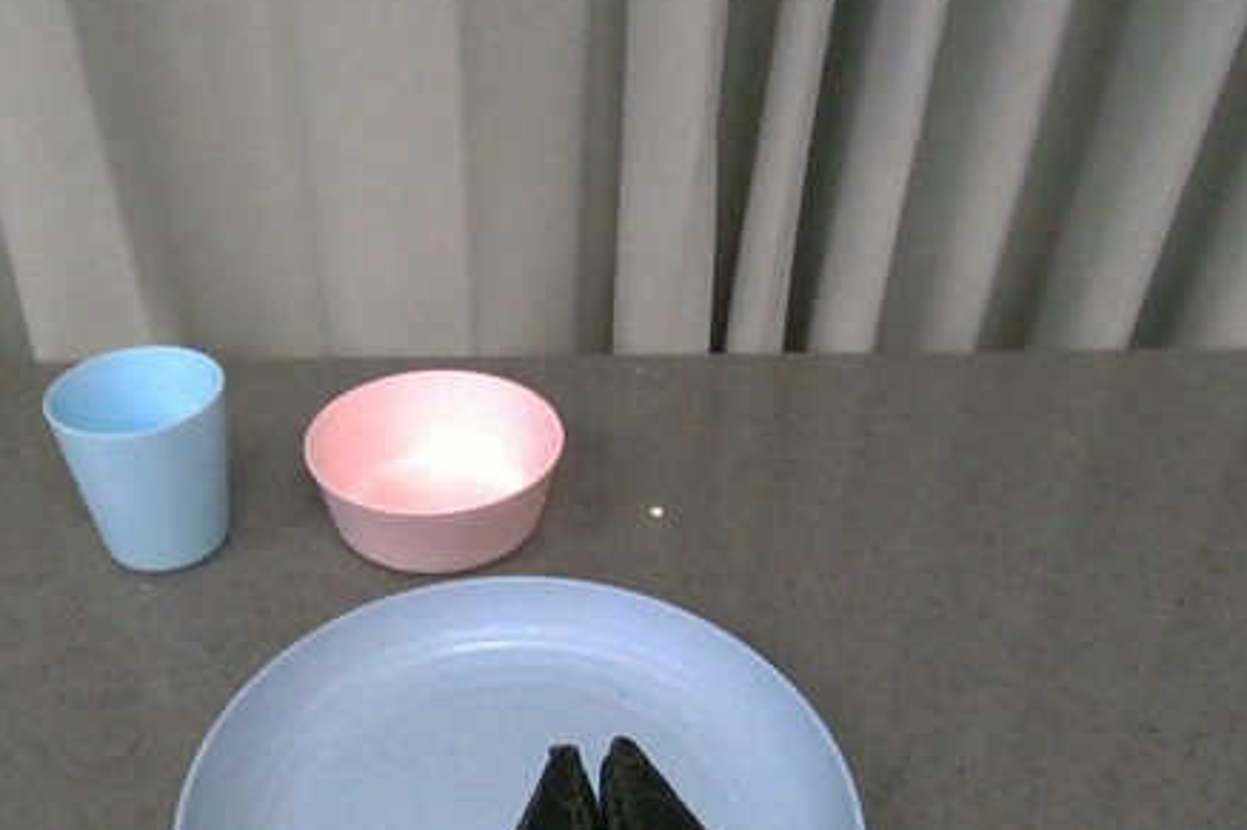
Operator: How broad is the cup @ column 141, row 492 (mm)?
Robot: 65 millimeters
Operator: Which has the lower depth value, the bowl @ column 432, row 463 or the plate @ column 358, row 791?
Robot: the plate
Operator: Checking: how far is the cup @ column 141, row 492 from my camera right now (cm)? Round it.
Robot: 48 centimeters
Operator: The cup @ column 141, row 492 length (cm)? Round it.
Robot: 10 centimeters
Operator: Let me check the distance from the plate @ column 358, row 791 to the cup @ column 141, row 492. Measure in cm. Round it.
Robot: 17 centimeters
